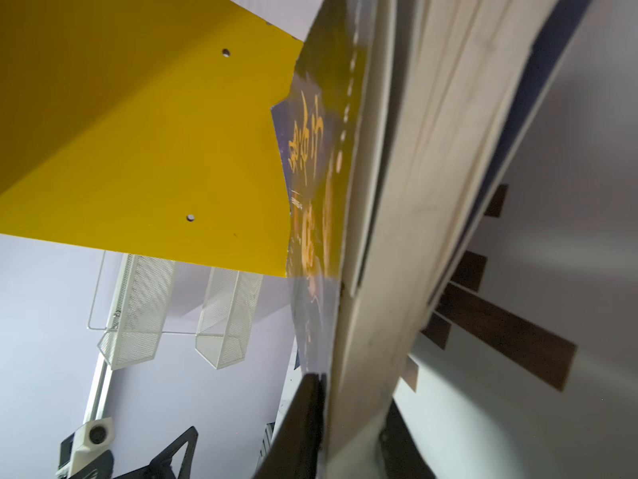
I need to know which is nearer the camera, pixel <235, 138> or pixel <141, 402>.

pixel <235, 138>

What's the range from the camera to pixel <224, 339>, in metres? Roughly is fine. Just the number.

0.56

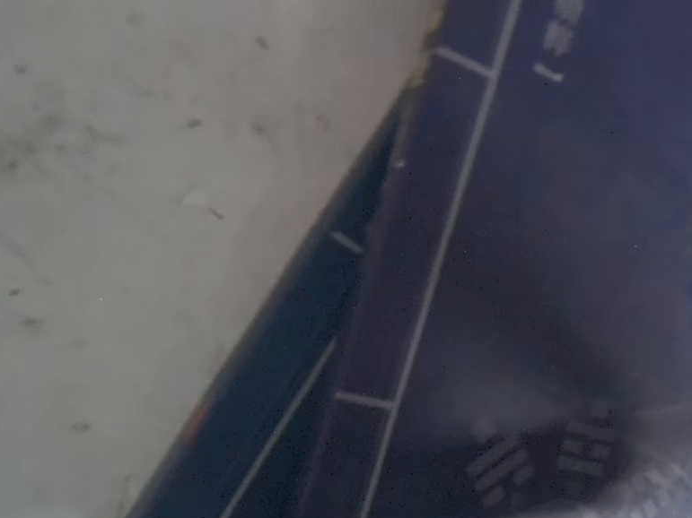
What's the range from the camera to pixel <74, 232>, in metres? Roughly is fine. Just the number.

0.10

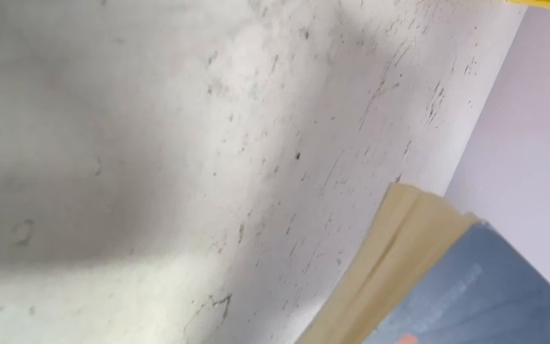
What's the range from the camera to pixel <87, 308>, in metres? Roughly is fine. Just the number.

0.08

